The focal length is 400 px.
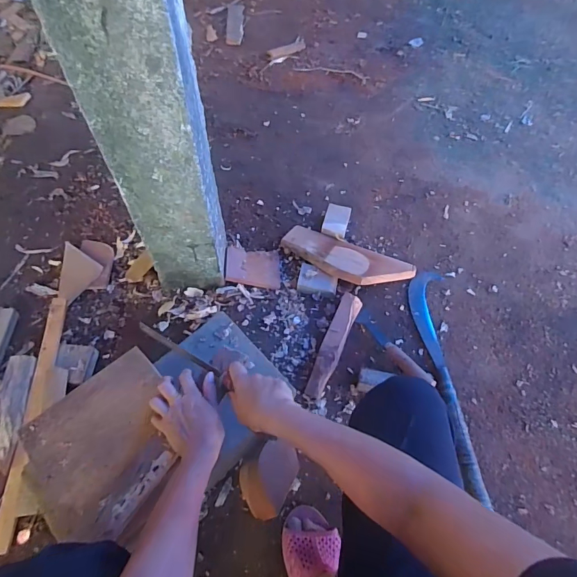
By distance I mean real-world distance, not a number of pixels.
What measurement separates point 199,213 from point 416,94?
1.16 metres

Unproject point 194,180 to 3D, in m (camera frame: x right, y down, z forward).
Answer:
(-0.162, -0.188, 0.697)

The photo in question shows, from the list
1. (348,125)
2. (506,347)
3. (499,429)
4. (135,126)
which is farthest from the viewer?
(348,125)

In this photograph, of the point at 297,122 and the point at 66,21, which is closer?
the point at 66,21

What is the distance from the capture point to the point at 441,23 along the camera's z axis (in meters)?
1.81

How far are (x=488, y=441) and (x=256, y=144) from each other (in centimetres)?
109.3

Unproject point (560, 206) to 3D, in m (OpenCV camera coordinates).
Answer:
(0.840, -0.254, 1.238)

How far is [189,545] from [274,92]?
4.949ft

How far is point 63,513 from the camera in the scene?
23.59 inches

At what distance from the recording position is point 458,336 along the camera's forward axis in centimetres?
99.8

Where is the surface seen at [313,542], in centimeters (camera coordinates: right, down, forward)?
(4.6, 46.2, 72.9)

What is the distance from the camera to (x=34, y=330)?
1.00 meters

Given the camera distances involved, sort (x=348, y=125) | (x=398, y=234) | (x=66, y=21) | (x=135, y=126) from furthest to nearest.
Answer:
(x=348, y=125) → (x=398, y=234) → (x=135, y=126) → (x=66, y=21)

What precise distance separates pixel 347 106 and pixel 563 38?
116.5 centimetres

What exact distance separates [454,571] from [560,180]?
4.497ft

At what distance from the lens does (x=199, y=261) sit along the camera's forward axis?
0.92m

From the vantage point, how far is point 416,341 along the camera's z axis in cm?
99.3

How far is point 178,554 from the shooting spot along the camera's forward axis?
427mm

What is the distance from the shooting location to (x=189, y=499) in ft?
1.54

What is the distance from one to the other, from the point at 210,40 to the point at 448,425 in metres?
1.71

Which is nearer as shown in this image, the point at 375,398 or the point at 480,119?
the point at 375,398

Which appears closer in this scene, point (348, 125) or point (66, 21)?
point (66, 21)

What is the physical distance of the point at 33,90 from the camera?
4.892ft
